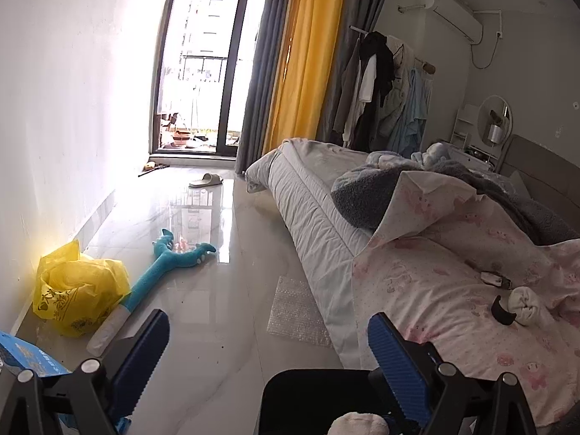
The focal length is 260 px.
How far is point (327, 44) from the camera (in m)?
1.510
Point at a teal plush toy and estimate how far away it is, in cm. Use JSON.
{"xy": [169, 259], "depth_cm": 91.2}
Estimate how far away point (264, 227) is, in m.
1.316
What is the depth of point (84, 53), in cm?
60.7
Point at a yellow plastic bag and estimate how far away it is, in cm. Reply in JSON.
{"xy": [77, 290], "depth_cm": 55.5}
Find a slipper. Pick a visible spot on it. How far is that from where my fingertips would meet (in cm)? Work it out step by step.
Where the fingertips would meet: at (266, 309), depth ≈ 13.1 cm
Slipper: at (209, 179), depth ≈ 173.3 cm
Forward = object depth - fingertip depth = 173.3 - 13.1 = 160.2 cm
Right of the fingertips ≈ -39.9 cm
Down from the fingertips ≈ -46.2 cm
Distance = √(forward² + right² + down²) = √(160.2² + (-39.9)² + (-46.2)²) = 171.4 cm
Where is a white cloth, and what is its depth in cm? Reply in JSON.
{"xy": [352, 427], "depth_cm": 23.9}
